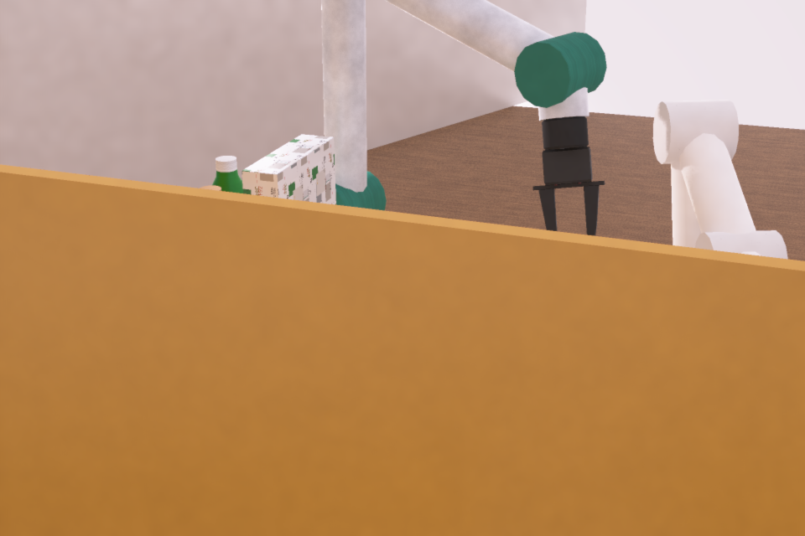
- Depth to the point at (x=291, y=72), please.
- I'd estimate 4.82 metres.
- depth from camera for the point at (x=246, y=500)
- Close to 1.07 metres.
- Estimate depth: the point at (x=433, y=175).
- Somewhere near 4.92 metres.
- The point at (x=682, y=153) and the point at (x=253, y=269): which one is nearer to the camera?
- The point at (x=253, y=269) is the nearer one.
